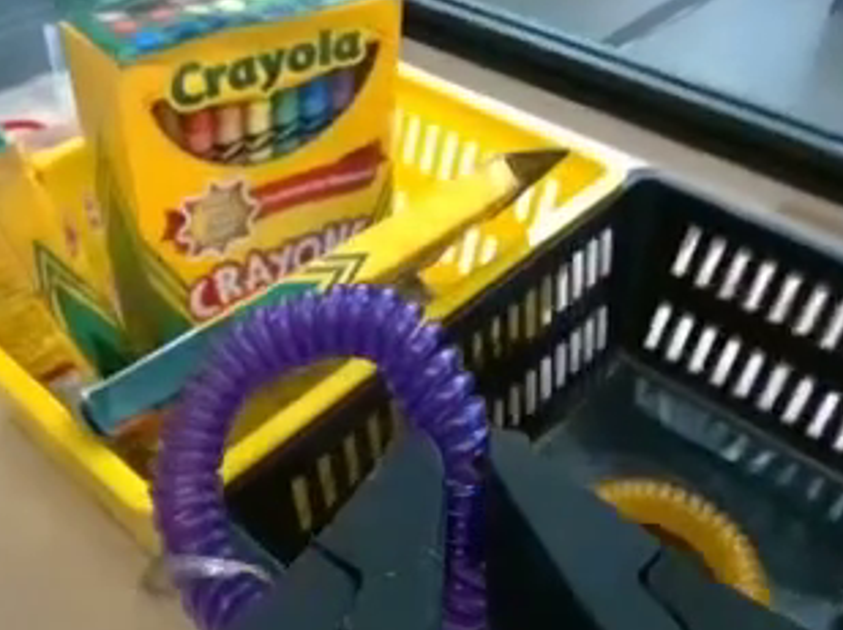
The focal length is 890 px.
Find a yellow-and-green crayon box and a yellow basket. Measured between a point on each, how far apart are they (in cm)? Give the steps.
Yellow-and-green crayon box: at (230, 23), depth ≈ 18.2 cm
Yellow basket: at (456, 129), depth ≈ 25.4 cm
Difference in the image plane ≈ 5.2 cm
Depth difference = 25.4 − 18.2 = 7.2 cm
Total distance = √(difference in the image plane² + depth difference²) = √(5.2² + 7.2²) = 8.9 cm
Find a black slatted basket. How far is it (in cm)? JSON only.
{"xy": [705, 355], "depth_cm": 23.8}
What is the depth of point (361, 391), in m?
0.169
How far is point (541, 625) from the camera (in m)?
0.078
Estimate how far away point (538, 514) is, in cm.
8.3
